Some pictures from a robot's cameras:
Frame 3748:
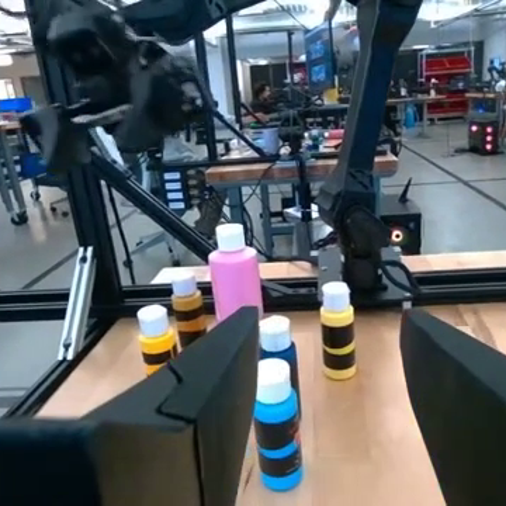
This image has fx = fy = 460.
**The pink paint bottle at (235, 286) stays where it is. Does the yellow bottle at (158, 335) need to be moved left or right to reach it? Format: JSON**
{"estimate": "right"}

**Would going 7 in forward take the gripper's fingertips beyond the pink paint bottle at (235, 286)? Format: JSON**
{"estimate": false}

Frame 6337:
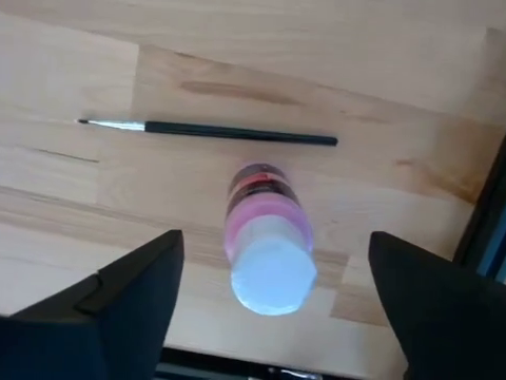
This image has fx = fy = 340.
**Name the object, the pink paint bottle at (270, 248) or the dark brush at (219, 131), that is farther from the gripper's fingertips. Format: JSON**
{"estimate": "dark brush"}

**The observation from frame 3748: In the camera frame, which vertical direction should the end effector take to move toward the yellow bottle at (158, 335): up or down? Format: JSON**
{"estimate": "down"}

